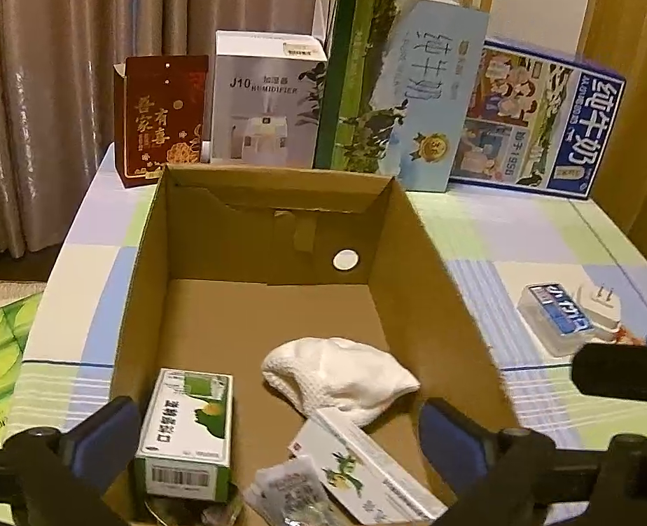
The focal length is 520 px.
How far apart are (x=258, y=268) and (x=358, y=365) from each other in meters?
0.172

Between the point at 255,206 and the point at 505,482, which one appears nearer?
the point at 505,482

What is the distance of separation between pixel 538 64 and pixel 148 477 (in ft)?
2.356

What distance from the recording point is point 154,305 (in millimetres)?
408

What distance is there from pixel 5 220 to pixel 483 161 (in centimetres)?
151.6

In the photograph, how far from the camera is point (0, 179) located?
1.449 m

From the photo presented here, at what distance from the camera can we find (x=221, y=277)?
516 millimetres

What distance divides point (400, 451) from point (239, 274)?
0.787ft

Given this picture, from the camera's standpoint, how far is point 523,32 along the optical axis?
3.052 feet

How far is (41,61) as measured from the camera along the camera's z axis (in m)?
1.336

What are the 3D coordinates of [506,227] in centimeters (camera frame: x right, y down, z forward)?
(25.9, -5.0, 70.5)

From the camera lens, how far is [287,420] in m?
0.396

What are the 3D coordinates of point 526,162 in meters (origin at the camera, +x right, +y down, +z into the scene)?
(0.325, -0.159, 0.778)

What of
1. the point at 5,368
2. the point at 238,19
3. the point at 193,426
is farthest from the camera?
the point at 238,19

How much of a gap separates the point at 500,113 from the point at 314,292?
1.384 ft

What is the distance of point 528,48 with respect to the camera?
678 mm

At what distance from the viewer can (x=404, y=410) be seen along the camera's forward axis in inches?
16.23

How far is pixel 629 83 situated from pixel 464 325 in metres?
0.784

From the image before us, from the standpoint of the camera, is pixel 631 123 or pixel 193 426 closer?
pixel 193 426

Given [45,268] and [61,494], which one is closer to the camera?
[61,494]

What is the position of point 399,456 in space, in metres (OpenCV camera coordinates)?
(0.060, 0.146, 0.377)

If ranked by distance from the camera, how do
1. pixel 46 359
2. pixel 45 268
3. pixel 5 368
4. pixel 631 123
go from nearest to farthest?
pixel 46 359 → pixel 5 368 → pixel 631 123 → pixel 45 268

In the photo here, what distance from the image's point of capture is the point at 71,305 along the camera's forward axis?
46.0 cm
